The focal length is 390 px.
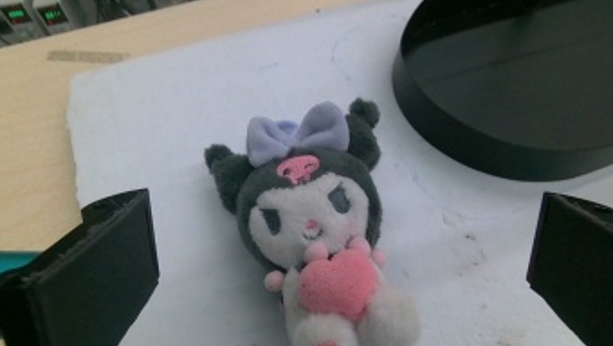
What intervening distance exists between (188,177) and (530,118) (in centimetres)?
21.2

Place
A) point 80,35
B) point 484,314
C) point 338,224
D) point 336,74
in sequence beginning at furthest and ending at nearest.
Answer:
point 80,35 > point 336,74 > point 484,314 > point 338,224

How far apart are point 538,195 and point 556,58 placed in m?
0.120

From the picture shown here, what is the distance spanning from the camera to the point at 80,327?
0.208ft

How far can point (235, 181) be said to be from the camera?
0.186m

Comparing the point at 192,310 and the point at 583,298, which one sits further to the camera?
the point at 192,310

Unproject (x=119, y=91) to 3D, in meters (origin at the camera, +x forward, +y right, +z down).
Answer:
(0.263, -0.126, -0.056)

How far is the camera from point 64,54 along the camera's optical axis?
1.029ft

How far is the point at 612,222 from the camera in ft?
0.243

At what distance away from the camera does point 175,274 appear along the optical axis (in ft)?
0.618

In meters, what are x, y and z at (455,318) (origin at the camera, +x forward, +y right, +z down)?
(0.177, 0.068, 0.067)

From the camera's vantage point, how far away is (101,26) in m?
0.335

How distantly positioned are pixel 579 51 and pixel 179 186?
28.8 cm

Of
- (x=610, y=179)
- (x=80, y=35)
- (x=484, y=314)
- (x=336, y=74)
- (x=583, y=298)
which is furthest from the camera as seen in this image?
(x=80, y=35)

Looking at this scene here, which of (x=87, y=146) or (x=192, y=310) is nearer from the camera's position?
(x=192, y=310)

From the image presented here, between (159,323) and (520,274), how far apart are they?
0.567ft

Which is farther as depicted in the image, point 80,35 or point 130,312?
point 80,35

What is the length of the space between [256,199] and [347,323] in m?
0.062

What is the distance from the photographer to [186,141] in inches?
9.35

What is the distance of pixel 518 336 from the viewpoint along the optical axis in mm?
173

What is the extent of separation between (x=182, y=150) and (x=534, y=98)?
225 mm

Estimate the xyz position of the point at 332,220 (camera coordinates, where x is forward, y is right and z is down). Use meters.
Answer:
(0.155, 0.010, 0.019)

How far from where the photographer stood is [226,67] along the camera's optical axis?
0.277m
